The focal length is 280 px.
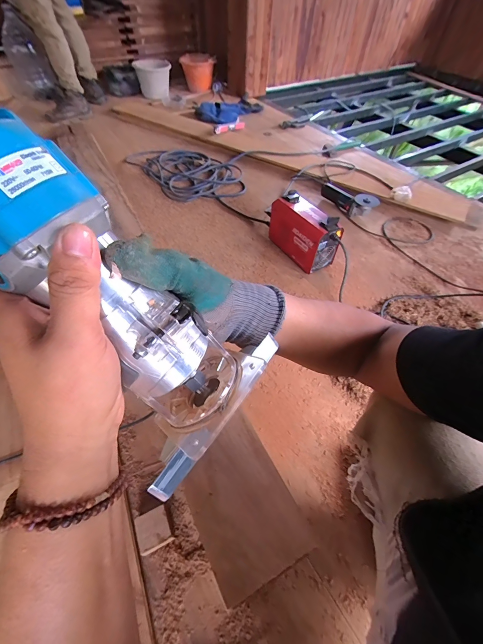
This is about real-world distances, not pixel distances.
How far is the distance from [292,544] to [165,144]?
6.019 ft

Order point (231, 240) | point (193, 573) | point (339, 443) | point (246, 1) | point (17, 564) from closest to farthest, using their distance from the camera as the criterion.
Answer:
point (17, 564) → point (193, 573) → point (339, 443) → point (231, 240) → point (246, 1)

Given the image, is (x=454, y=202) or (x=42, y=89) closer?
(x=454, y=202)

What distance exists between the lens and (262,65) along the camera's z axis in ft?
5.93

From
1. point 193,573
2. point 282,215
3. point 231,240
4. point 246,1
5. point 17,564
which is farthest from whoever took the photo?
point 246,1

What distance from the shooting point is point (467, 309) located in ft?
2.94

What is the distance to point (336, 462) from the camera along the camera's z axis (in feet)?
2.12

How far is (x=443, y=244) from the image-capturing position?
3.678 ft

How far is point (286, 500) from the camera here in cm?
52.2

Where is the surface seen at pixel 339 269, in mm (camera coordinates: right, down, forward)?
(363, -196, 1039)

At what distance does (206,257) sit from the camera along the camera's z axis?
1.10 m

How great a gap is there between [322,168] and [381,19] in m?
1.44

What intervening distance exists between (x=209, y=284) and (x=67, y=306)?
0.09m

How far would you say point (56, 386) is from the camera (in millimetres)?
140

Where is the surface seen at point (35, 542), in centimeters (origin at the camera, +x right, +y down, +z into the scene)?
(-10.1, 10.8, 13.7)

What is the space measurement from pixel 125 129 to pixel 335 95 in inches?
64.94

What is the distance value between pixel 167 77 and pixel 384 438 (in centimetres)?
237.5

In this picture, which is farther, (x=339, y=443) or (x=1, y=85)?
(x=1, y=85)

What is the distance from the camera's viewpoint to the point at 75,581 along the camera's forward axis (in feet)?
0.46

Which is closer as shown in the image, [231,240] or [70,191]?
[70,191]

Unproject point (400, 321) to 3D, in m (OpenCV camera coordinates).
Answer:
(0.500, -0.002, 0.883)

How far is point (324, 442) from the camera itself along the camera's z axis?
673 millimetres

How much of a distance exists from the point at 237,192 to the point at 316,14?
1436 mm
